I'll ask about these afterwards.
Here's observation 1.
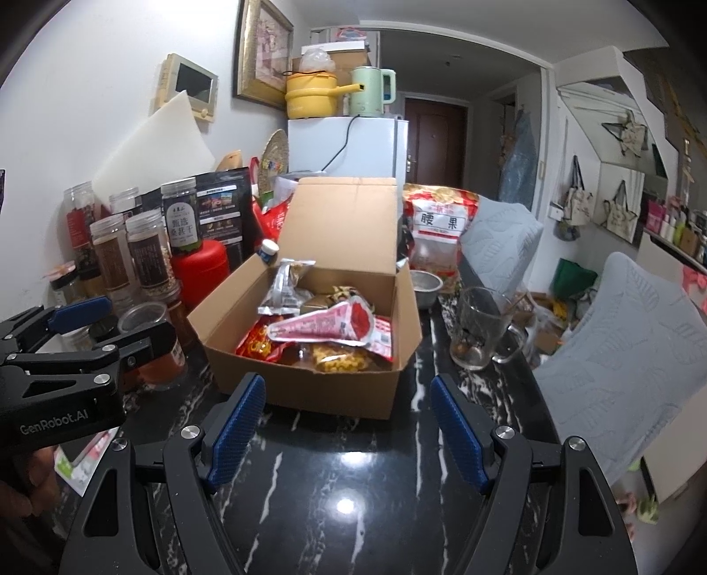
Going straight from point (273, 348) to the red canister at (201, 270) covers 0.168 m.
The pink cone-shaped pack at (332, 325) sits 0.387 m from the camera.
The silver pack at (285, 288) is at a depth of 0.419 m.
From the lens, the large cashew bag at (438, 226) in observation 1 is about 0.545 m away.
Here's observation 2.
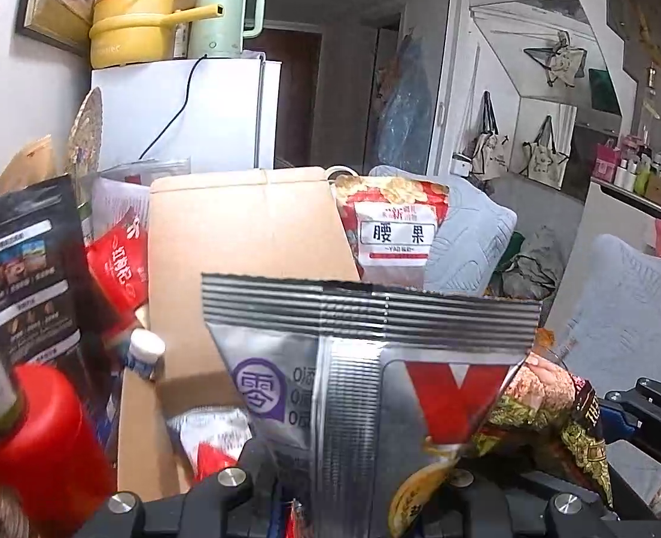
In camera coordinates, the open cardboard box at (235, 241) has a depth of 0.397 m.
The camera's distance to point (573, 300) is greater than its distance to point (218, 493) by 1.495 m.
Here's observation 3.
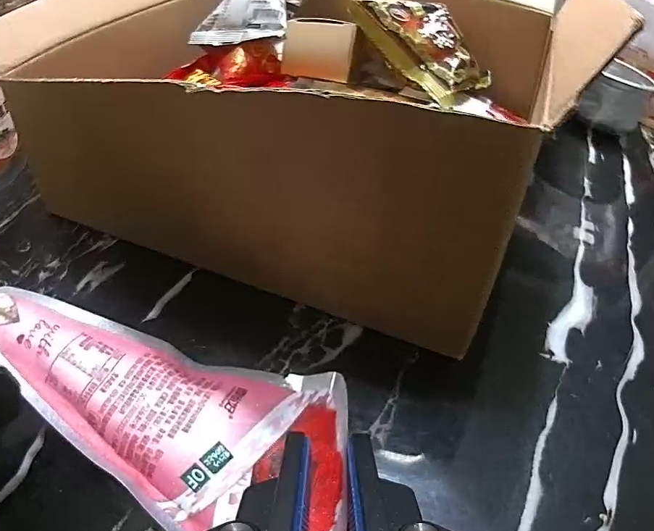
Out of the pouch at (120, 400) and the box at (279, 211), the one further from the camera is the box.
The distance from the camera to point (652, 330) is 0.158 m.
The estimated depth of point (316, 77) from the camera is 0.246 m.
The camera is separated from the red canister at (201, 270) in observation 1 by 0.383 m.
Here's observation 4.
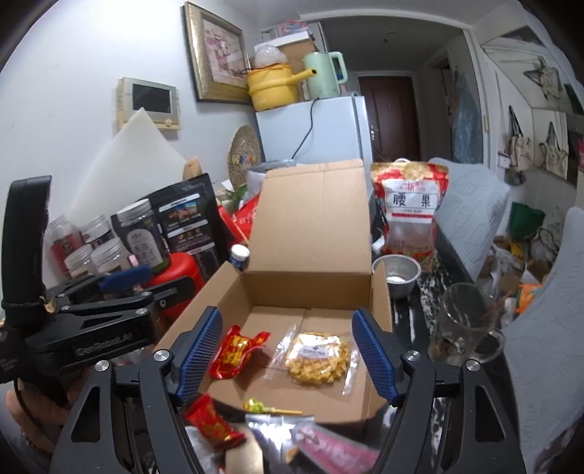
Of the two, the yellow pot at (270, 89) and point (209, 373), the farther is the yellow pot at (270, 89).
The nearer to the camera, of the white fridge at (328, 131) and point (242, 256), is point (242, 256).
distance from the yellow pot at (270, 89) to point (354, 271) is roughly 0.894 m
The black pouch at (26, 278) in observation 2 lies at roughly 0.225 m from the camera.
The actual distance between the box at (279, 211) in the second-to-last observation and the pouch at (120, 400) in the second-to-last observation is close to 0.074 m.
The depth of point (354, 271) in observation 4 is 0.353 m.
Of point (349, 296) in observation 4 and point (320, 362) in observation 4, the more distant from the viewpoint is point (349, 296) in observation 4.
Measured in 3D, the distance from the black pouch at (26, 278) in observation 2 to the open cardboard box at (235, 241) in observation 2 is 0.226 m.
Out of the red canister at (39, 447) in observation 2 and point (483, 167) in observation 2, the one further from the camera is point (483, 167) in observation 2.
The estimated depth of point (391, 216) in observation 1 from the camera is 0.521 m.
